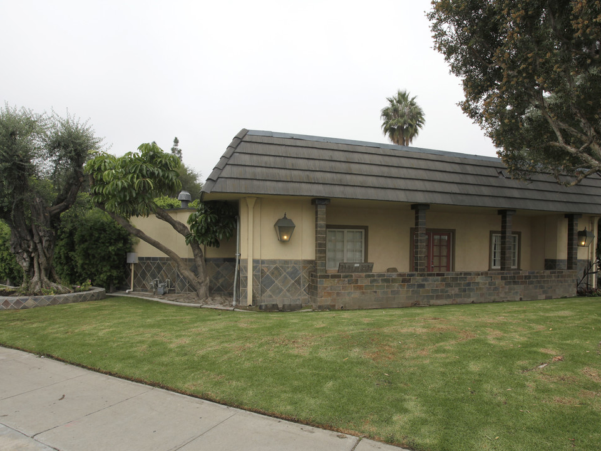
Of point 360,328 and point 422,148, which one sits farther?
point 422,148

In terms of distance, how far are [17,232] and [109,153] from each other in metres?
3.24

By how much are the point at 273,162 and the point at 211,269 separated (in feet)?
12.8

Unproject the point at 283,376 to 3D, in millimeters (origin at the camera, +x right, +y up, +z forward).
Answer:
(-199, -1805, 4232)

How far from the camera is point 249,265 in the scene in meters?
8.97

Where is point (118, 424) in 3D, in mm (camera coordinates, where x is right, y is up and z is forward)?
(-1672, -1827, 3307)

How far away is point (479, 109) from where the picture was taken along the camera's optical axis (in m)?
9.34

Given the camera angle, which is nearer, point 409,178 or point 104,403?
point 104,403

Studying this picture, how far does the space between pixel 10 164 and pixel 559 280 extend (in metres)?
15.9

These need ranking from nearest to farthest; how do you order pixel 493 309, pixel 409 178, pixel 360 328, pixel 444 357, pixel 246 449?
pixel 246 449 < pixel 444 357 < pixel 360 328 < pixel 493 309 < pixel 409 178

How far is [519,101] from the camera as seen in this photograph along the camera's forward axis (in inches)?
335

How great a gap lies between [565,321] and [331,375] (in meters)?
5.31

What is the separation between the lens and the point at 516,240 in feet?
43.3

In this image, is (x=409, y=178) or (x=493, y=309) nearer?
(x=493, y=309)

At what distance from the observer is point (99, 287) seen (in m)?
11.7

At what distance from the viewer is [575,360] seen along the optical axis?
14.7 feet

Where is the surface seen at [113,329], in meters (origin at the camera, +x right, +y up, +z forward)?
(-3.48, -1.93, 6.71)

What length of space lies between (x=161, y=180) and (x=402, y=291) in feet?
22.7

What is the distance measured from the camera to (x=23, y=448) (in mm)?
2945

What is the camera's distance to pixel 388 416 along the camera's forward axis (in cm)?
325

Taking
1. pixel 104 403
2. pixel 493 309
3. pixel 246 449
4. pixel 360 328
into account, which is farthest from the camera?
pixel 493 309

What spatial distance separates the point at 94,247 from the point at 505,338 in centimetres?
1134

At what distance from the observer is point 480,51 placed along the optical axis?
8937mm
